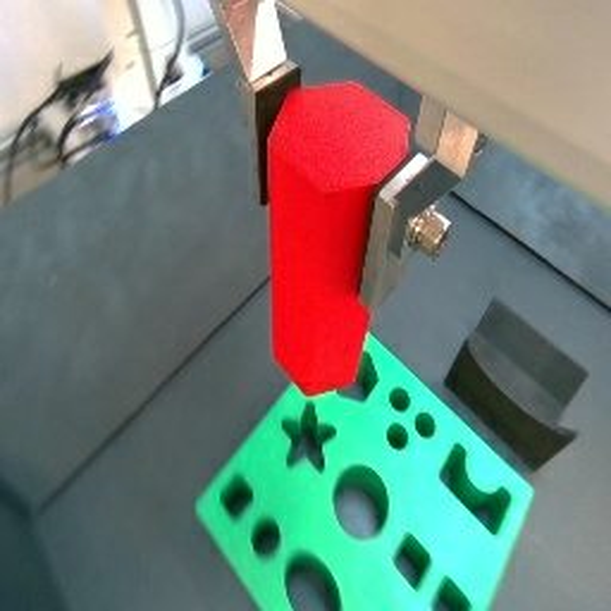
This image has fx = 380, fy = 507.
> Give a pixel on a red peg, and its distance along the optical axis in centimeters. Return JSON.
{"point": [318, 239], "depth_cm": 12.2}
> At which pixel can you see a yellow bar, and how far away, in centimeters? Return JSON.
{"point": null, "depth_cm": null}
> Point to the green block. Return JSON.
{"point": [375, 497]}
